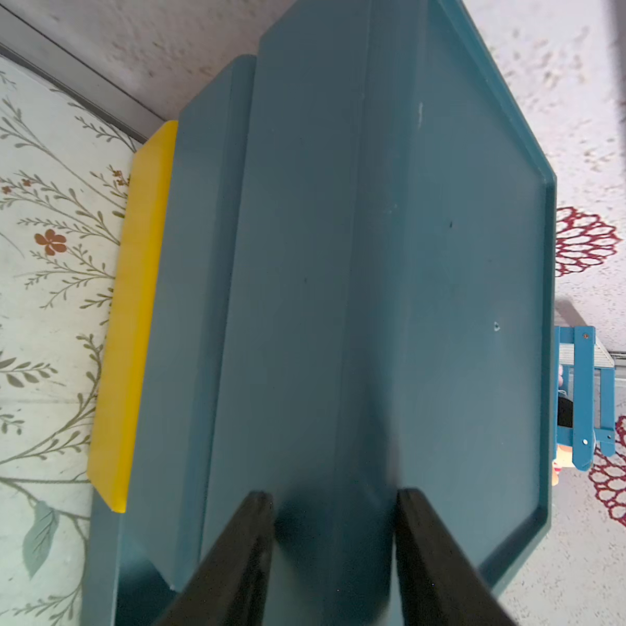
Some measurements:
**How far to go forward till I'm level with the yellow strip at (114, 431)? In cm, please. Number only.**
7.5

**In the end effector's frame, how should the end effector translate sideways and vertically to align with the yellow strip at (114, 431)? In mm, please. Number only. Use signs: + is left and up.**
+120, -49

